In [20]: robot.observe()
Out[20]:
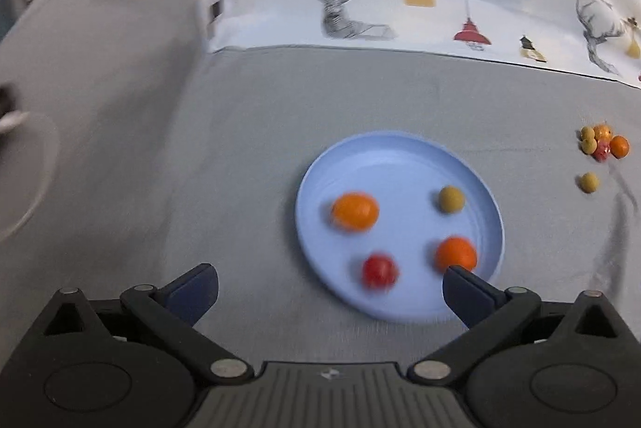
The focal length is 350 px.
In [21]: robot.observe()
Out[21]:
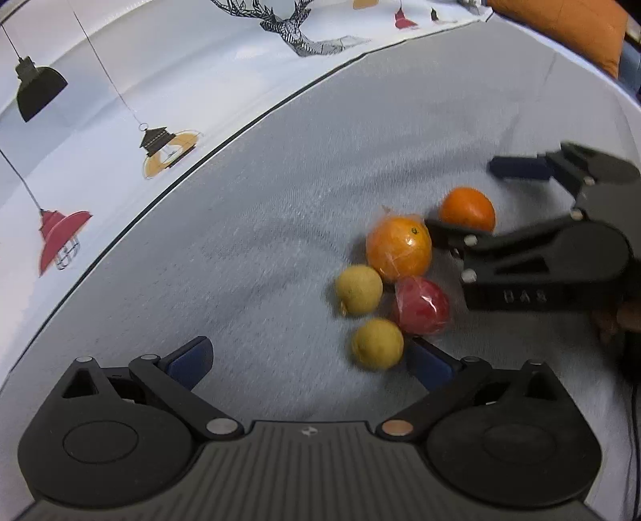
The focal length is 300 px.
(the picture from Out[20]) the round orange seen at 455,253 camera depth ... 282 mm
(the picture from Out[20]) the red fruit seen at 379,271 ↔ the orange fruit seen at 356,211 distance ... 57 mm
